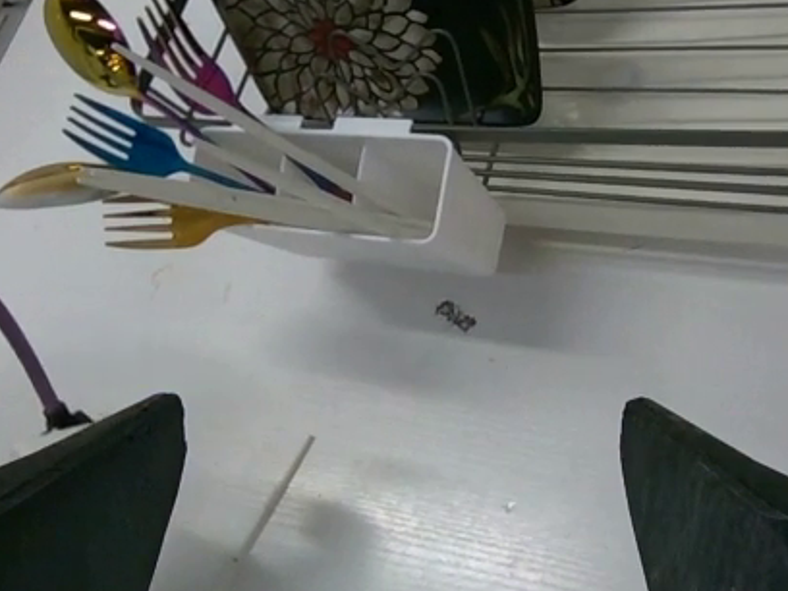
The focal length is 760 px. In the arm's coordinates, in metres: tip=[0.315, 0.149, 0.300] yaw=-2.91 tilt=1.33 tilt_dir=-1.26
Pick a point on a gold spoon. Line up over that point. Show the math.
Gold spoon: pixel (53, 186)
Where the gripper would land: (605, 578)
Error right in the picture ≈ -0.185 m
Error up in the picture ≈ 0.140 m
Picture right, in the arm's axes = (cos(yaw), sin(yaw)) = (cos(-2.91), sin(-2.91)) = (-0.973, -0.230)
Picture up, in the arm's axes = (-sin(yaw), cos(yaw)) = (0.230, -0.973)
Move = error right · picture right + error up · picture up = -0.185 · (-0.973, -0.230) + 0.140 · (0.230, -0.973) = (0.212, -0.094) m
Goal = tip + move = (0.315, 0.149) + (0.212, -0.094) = (0.527, 0.055) m
Distance to move = √(0.212² + (-0.094)²) = 0.232 m
Already lined up (within 0.02 m)? 0.232 ≥ 0.02, so no
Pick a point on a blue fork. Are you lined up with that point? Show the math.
Blue fork: pixel (134, 147)
Where the gripper would land: (605, 578)
Error right in the picture ≈ -0.161 m
Error up in the picture ≈ 0.166 m
Picture right, in the arm's axes = (cos(yaw), sin(yaw)) = (cos(-2.91), sin(-2.91)) = (-0.973, -0.230)
Picture up, in the arm's axes = (-sin(yaw), cos(yaw)) = (0.230, -0.973)
Move = error right · picture right + error up · picture up = -0.161 · (-0.973, -0.230) + 0.166 · (0.230, -0.973) = (0.195, -0.124) m
Goal = tip + move = (0.315, 0.149) + (0.195, -0.124) = (0.510, 0.025) m
Distance to move = √(0.195² + (-0.124)²) = 0.231 m
Lined up (within 0.02 m)? 0.231 ≥ 0.02, so no
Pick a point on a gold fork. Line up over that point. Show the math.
Gold fork: pixel (172, 226)
Where the gripper would land: (605, 578)
Error right in the picture ≈ -0.163 m
Error up in the picture ≈ 0.145 m
Picture right, in the arm's axes = (cos(yaw), sin(yaw)) = (cos(-2.91), sin(-2.91)) = (-0.973, -0.230)
Picture up, in the arm's axes = (-sin(yaw), cos(yaw)) = (0.230, -0.973)
Move = error right · picture right + error up · picture up = -0.163 · (-0.973, -0.230) + 0.145 · (0.230, -0.973) = (0.192, -0.104) m
Goal = tip + move = (0.315, 0.149) + (0.192, -0.104) = (0.507, 0.045) m
Distance to move = √(0.192² + (-0.104)²) = 0.218 m
Already lined up (within 0.02 m)? 0.218 ≥ 0.02, so no
